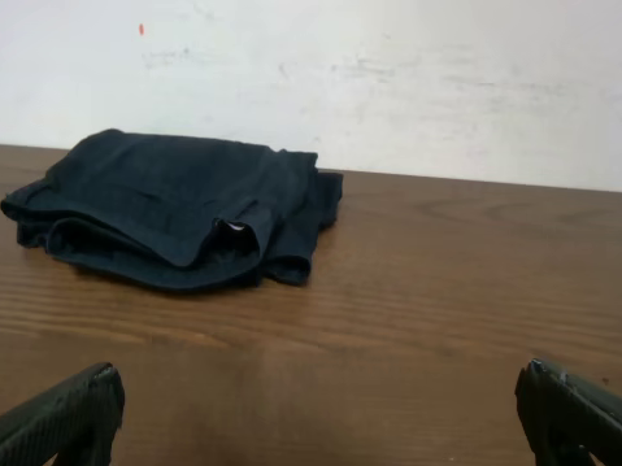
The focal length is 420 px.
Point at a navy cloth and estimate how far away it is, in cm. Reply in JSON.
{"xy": [181, 213], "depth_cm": 41.5}
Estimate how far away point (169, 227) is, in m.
0.396
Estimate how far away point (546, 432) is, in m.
0.085
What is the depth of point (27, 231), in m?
0.367
